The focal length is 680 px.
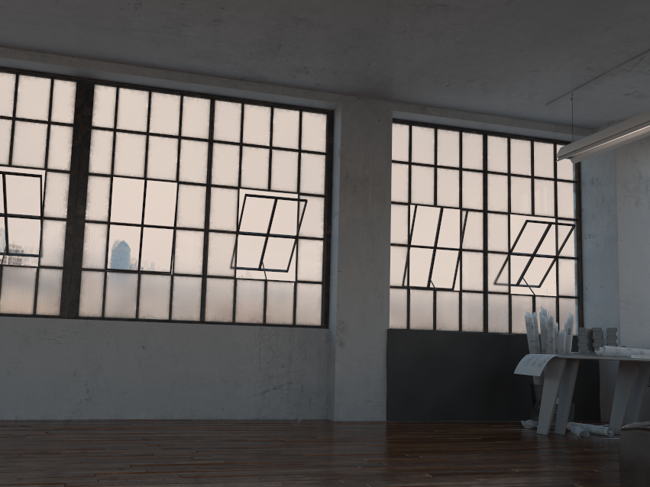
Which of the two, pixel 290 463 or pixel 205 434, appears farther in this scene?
pixel 205 434

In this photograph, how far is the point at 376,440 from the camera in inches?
205

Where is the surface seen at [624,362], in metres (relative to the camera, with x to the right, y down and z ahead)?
(2.70, 1.07, 6.18)

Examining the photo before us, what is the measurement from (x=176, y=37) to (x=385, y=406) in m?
3.93

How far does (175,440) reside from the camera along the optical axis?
4837mm

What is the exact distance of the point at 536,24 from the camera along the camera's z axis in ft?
17.7

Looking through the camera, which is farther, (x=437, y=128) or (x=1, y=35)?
(x=437, y=128)

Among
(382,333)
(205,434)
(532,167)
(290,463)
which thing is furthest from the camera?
(532,167)

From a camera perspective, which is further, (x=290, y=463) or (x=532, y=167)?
(x=532, y=167)

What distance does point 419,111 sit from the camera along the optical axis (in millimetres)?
7207

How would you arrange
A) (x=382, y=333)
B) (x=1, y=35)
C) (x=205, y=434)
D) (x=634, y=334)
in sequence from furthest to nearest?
(x=634, y=334)
(x=382, y=333)
(x=1, y=35)
(x=205, y=434)

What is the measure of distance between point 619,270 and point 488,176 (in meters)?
1.70

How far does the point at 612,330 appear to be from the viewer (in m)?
6.05

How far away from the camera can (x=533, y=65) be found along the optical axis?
6.17m

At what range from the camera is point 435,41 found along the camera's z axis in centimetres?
573

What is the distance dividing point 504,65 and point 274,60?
206cm

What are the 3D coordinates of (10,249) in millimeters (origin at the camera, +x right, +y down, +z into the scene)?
(-2949, 53, 6249)

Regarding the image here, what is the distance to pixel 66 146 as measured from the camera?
6276 mm

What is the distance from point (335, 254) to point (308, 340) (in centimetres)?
90

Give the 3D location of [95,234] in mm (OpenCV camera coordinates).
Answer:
(-2144, -82, 6247)

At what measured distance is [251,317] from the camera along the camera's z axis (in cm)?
660

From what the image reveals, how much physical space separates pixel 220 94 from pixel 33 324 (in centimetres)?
282

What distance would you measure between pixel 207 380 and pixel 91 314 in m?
1.23
